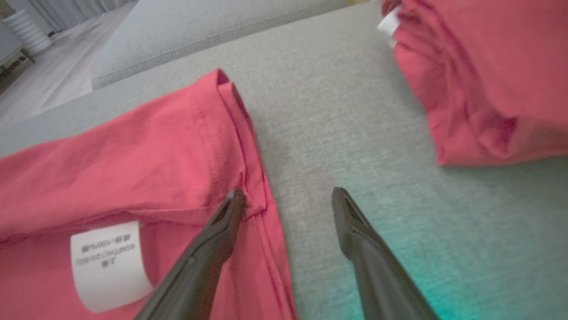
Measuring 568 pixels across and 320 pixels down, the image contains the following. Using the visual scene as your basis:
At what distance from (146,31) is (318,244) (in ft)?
1.757

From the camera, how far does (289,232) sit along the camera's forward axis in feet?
0.316

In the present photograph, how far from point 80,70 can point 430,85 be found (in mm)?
2167

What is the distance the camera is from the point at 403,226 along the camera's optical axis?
0.090 meters

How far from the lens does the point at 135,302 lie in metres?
0.087

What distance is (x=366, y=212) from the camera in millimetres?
96

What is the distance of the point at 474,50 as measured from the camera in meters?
0.085

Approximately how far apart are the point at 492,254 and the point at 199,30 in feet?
1.595

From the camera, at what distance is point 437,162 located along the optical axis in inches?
4.06

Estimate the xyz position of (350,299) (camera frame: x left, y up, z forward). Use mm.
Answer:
(-24, -45, 80)

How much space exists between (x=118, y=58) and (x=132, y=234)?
1.534 feet

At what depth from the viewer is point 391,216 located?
9.3 centimetres

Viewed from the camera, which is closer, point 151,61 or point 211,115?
point 211,115

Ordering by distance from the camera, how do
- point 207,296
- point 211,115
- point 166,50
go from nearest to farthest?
point 207,296 < point 211,115 < point 166,50

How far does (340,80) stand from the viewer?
15.1 cm

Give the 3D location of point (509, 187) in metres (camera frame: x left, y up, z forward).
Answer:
(-0.097, -0.004, 0.091)

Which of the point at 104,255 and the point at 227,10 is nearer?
the point at 104,255
